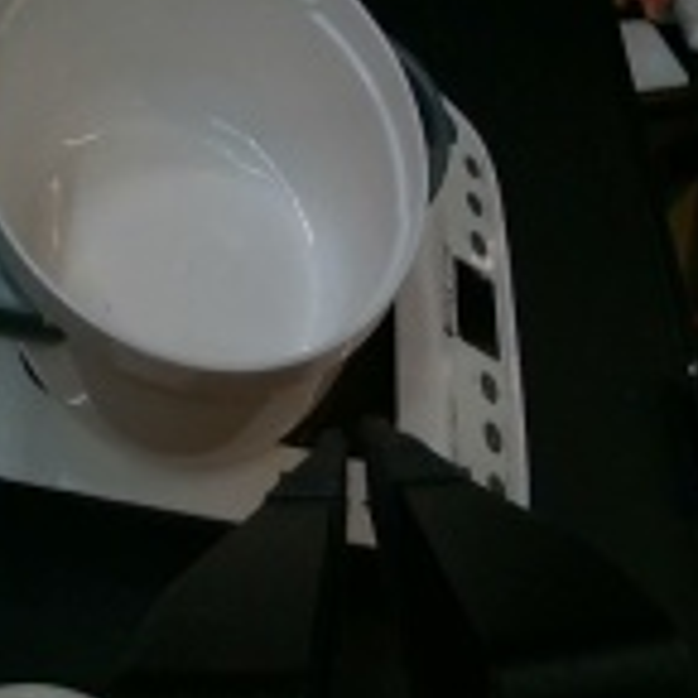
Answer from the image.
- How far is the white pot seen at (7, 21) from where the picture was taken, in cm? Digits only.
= 18.8
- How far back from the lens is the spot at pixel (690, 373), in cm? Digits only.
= 33.2
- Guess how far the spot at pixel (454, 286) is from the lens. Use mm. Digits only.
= 278
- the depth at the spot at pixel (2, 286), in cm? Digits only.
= 16.3
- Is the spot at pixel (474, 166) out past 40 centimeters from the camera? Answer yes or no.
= no
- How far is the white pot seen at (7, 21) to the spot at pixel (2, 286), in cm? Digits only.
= 5.8
